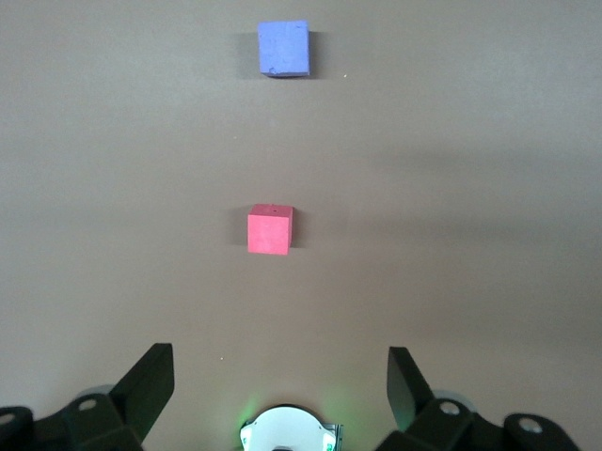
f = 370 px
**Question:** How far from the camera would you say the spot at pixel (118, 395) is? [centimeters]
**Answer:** Its depth is about 11.5 cm.

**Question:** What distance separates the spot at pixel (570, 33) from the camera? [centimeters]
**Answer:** Close to 48.2 cm.

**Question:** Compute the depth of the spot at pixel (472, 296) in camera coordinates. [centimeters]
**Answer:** The depth is 61.1 cm.

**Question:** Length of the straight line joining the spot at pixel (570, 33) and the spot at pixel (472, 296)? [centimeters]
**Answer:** I'd say 40.2 cm.

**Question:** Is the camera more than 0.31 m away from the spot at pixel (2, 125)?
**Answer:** yes

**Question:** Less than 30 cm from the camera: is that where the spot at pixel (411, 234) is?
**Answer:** no

